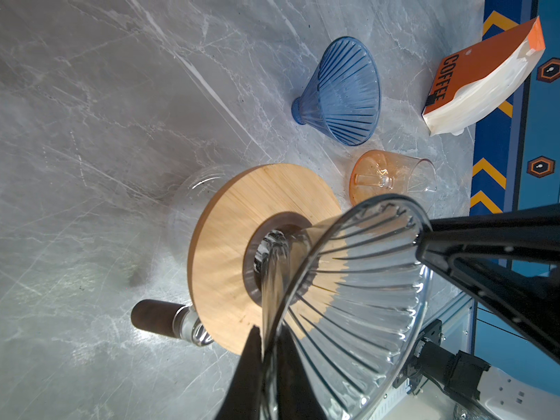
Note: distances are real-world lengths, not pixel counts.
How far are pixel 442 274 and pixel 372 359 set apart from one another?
0.062m

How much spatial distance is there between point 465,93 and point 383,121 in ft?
0.482

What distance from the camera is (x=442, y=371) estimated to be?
487 mm

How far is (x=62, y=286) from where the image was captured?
7.35 inches

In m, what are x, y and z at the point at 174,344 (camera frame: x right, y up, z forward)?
(-0.112, -0.131, 0.245)

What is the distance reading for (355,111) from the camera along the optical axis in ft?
0.899

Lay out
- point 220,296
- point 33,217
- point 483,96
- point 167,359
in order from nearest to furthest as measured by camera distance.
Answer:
point 220,296 → point 33,217 → point 167,359 → point 483,96

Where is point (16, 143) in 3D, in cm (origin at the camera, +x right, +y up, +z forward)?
(-19.1, 4.5, 16.1)

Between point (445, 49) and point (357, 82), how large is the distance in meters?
0.366

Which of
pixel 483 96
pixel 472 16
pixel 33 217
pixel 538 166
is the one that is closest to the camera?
pixel 33 217

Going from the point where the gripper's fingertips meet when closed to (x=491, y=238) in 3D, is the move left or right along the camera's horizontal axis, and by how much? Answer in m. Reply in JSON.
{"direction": "right", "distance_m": 0.098}

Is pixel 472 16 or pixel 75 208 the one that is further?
pixel 472 16

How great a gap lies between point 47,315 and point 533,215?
12.52 inches

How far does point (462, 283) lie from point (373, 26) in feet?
1.243

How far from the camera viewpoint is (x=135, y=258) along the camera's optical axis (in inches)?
8.43

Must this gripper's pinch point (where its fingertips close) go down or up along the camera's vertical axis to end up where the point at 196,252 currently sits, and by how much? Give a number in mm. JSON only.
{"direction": "up", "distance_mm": 28}

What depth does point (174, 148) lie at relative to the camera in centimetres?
22.1

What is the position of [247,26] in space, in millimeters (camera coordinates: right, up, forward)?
(-35, 182, 246)

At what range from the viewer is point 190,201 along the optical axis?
23.5 cm

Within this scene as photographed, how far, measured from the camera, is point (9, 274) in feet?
0.551

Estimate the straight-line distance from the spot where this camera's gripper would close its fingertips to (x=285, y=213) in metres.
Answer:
0.075

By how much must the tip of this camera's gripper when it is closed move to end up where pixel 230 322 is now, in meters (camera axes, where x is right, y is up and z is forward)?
(-0.025, -0.014, 0.046)

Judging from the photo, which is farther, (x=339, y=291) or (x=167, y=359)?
(x=167, y=359)

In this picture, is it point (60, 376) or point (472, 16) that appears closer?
point (60, 376)

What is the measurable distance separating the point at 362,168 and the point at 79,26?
0.328 meters

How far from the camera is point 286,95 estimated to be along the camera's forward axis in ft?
0.931

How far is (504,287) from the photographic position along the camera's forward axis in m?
0.119
